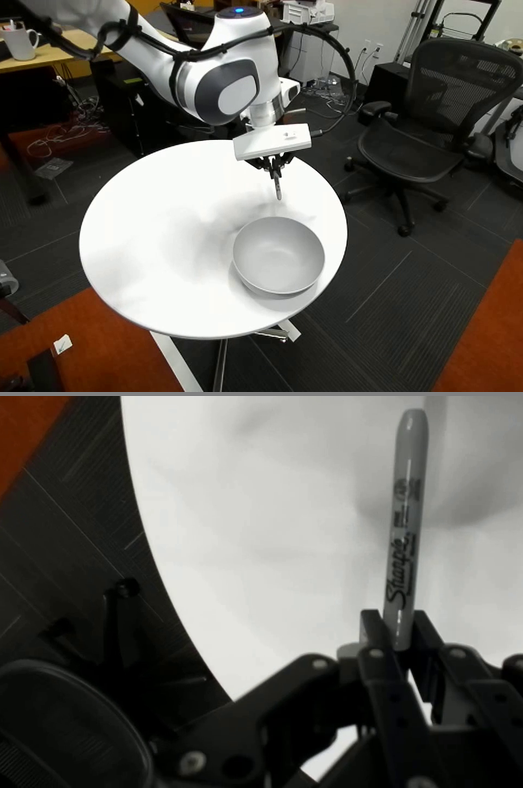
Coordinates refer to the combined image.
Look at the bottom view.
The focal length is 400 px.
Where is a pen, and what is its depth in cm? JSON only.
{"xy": [406, 526], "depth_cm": 14.6}
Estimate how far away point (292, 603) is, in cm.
25.0
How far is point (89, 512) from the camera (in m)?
1.137
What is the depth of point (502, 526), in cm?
20.1
